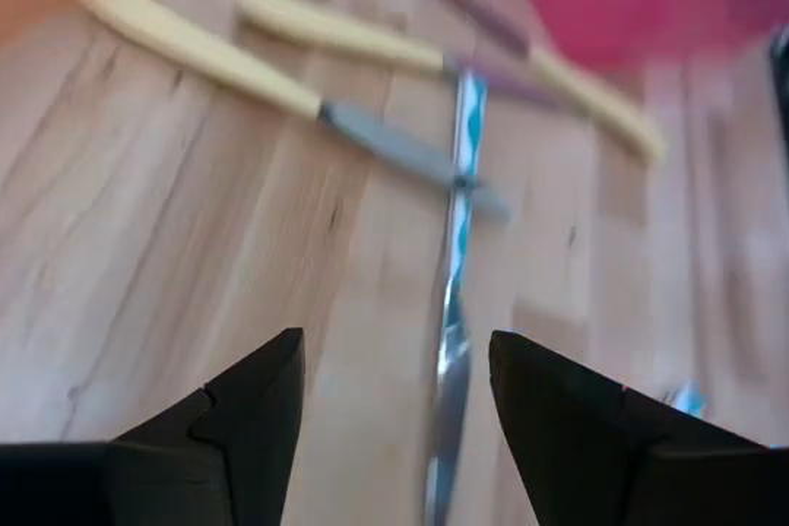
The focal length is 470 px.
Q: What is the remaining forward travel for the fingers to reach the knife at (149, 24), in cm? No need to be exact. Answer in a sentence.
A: Moving straight along its axis, the tool tip reaches the level of the knife at (149, 24) after 13 centimetres.
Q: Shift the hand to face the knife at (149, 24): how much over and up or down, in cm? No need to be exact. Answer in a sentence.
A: To line the gripper up with the knife at (149, 24), it should move 10 centimetres to the left and 9 centimetres up.
